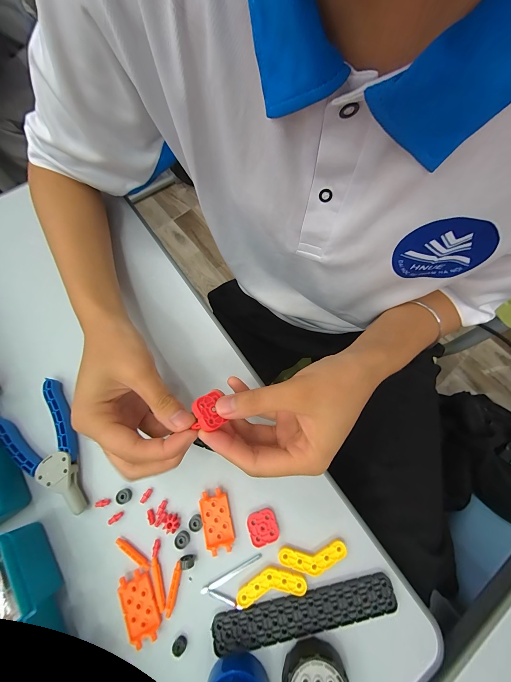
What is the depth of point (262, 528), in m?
0.225
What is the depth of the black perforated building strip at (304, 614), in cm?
20.9
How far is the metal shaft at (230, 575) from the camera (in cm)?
21.9
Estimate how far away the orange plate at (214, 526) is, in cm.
22.9
